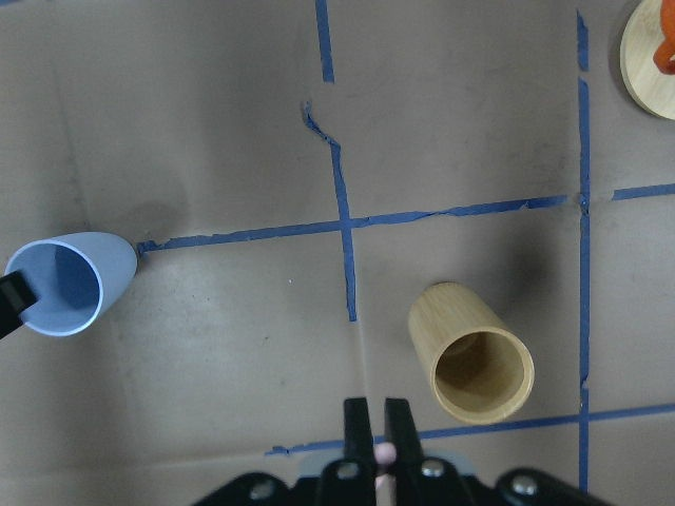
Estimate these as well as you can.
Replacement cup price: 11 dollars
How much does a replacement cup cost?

A replacement cup costs 11 dollars.

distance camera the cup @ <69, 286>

44.9cm

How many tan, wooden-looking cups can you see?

One

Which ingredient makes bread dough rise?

Yeast

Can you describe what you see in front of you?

I see a greyish-brown surface marked with strips of blue tape. A pale blue cup is on the left and a tan, wooden-looking one is on the right, while a round light-wood piece with something orange on it is partly visible in the top right corner. The black fingers of a gripper reach in from the bottom edge.

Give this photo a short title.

Cups on a taped surface

